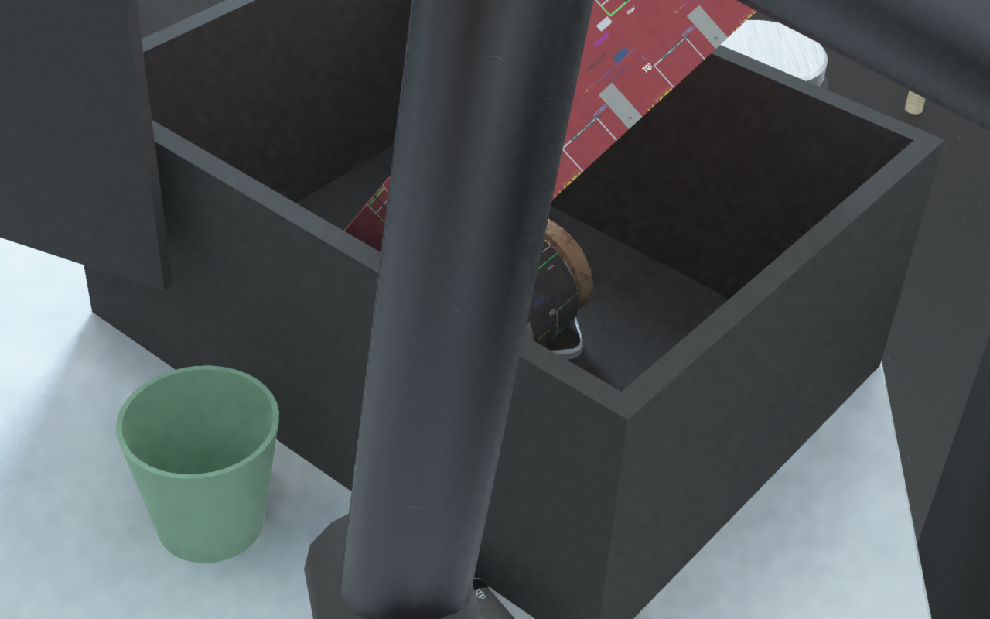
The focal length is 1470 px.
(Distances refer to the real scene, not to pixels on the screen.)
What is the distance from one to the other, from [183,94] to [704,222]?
0.338 meters

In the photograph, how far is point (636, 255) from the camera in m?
0.996

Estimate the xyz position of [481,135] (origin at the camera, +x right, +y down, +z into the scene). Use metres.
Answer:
(-0.003, -0.044, 0.369)

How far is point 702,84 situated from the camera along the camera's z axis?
0.893m

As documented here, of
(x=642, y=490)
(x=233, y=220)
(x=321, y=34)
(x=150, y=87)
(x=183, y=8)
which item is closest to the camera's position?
(x=642, y=490)

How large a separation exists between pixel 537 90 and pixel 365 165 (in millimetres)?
709

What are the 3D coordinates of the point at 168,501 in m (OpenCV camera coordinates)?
(-0.165, 0.096, 0.739)

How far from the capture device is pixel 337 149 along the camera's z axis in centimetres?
103.5

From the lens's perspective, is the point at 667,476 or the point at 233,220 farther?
the point at 233,220

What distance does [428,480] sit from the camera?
1.461 feet

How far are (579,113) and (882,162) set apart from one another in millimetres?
225

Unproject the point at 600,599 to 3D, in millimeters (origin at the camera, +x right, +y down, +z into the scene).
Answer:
(51, 141, 714)

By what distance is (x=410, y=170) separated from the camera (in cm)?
38.5

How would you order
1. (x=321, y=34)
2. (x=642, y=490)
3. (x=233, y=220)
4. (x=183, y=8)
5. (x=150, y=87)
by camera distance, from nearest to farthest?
(x=642, y=490) < (x=233, y=220) < (x=150, y=87) < (x=321, y=34) < (x=183, y=8)

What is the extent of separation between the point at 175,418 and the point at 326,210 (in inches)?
10.57

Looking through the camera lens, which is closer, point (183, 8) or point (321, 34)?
point (321, 34)

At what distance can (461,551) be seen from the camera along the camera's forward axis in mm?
474

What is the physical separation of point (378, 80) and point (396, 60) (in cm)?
2.0

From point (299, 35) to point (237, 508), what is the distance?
34.1 centimetres

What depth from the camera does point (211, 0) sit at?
2.557 meters

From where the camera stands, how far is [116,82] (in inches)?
28.35

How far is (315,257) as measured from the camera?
0.733m
